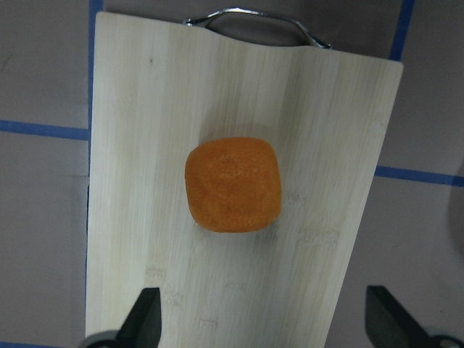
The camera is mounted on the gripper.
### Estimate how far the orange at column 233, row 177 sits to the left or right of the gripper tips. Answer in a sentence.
The side offset from the fingertips to the orange at column 233, row 177 works out to 0.013 m left.

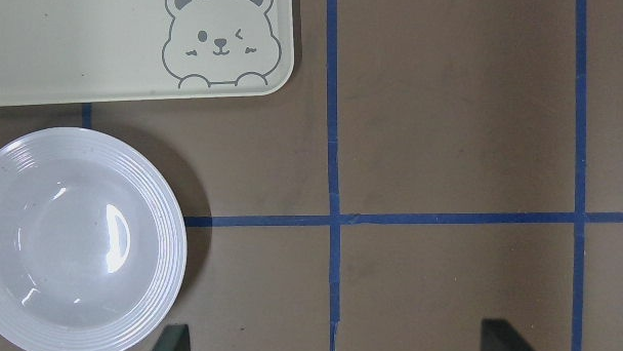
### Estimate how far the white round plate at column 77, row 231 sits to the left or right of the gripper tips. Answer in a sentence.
The side offset from the fingertips to the white round plate at column 77, row 231 works out to 0.232 m left.

